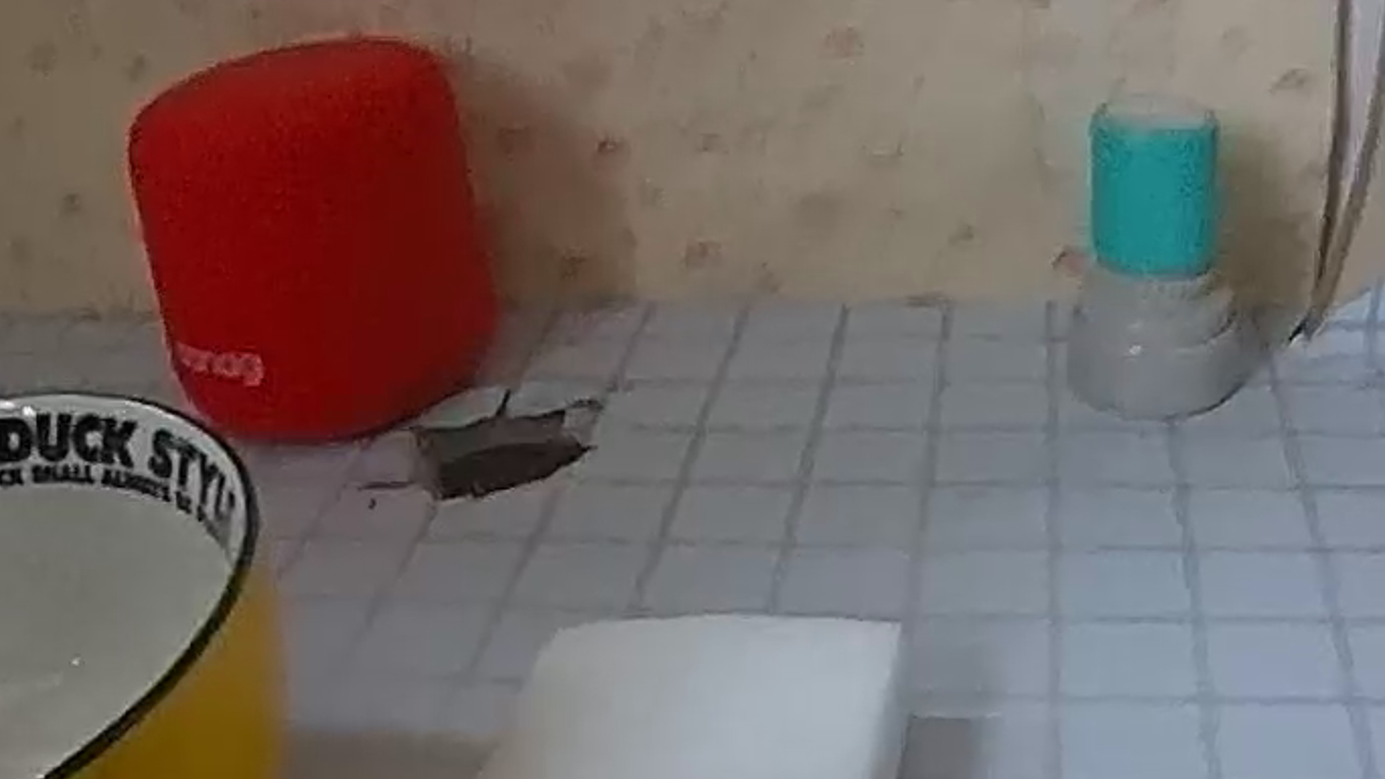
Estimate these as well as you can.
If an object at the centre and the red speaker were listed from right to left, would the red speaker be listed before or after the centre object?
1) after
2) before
1
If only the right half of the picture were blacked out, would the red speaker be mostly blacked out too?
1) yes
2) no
2
